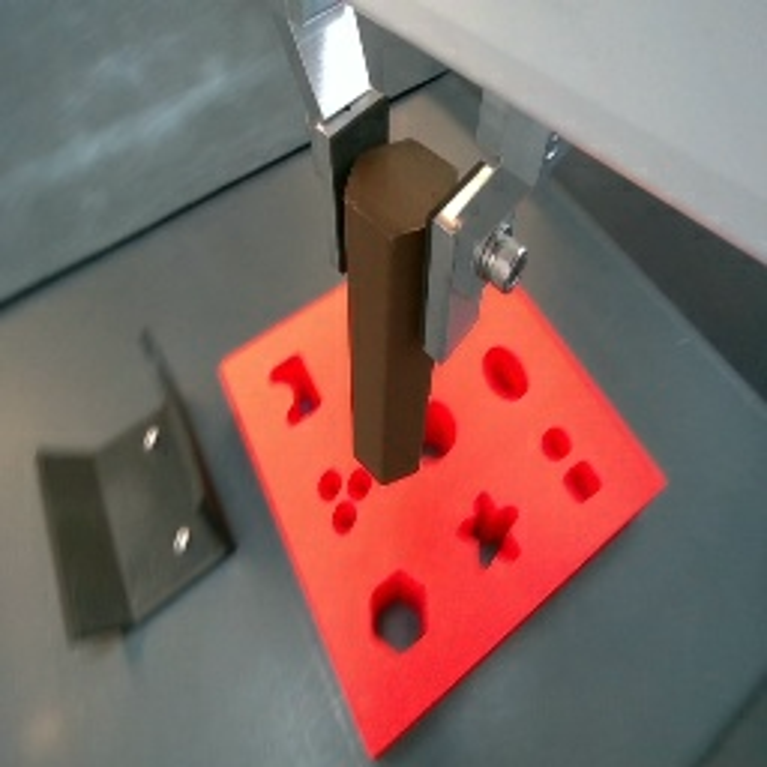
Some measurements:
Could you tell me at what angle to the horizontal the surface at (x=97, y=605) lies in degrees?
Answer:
53
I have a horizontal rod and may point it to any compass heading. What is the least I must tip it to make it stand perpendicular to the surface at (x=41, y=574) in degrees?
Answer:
90
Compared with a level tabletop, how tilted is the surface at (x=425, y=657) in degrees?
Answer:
0
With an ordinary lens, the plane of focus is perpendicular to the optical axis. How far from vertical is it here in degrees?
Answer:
57
